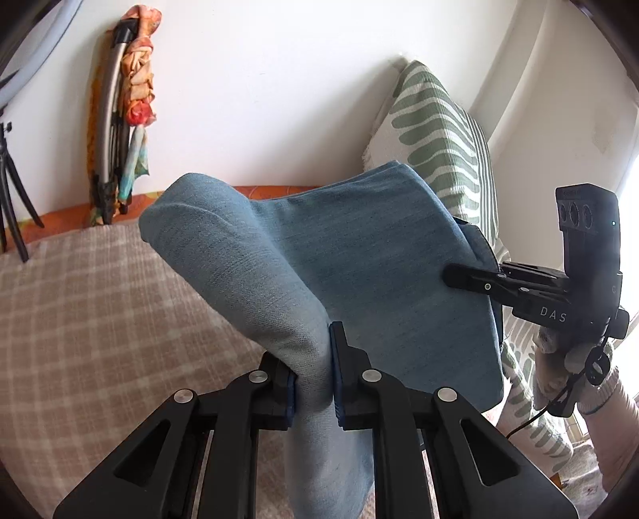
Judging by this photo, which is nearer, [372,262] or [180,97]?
[372,262]

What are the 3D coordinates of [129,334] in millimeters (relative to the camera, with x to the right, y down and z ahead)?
(-189, 73, 191)

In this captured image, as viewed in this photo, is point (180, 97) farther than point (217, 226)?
Yes

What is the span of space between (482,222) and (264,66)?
2.471ft

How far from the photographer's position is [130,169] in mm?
245

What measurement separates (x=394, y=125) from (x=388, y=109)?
0.070 metres

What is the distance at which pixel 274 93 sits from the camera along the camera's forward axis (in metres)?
0.360

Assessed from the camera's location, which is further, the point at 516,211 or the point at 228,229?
the point at 516,211

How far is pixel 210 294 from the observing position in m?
0.093

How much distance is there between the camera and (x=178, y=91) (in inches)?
10.31

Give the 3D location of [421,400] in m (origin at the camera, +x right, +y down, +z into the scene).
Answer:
(0.036, 0.046, 0.067)

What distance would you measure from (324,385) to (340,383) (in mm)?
13

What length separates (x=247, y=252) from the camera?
9.6 centimetres

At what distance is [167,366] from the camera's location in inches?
7.44

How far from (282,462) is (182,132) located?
0.464 m

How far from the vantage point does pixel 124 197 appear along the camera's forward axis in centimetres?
25.6

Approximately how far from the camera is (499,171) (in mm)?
919

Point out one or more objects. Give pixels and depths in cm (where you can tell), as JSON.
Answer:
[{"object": "beige checked bed cover", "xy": [100, 304]}, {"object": "light blue denim pants", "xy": [359, 256], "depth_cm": 18.1}]
